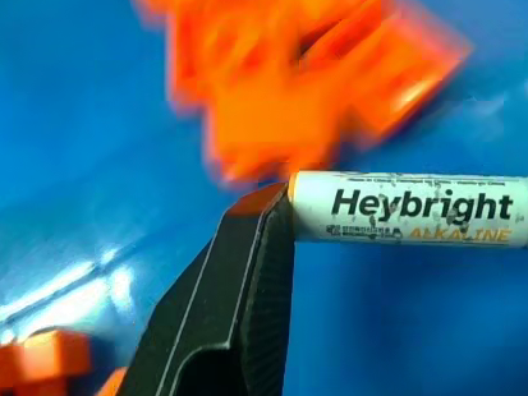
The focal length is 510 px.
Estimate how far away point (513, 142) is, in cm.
14.1
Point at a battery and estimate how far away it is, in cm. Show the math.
Location: (384, 207)
Edges: (417, 243), (418, 174)
Size in pixels = √((418 − 417)² + (243 − 174)²) = 69 px
Actual size ≈ 1.3 cm
Depth = focal length × actual size ÷ size in pixels = 510 × 1.3 ÷ 69 = 9.6 cm
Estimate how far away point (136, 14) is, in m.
0.156
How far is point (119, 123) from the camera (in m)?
0.142
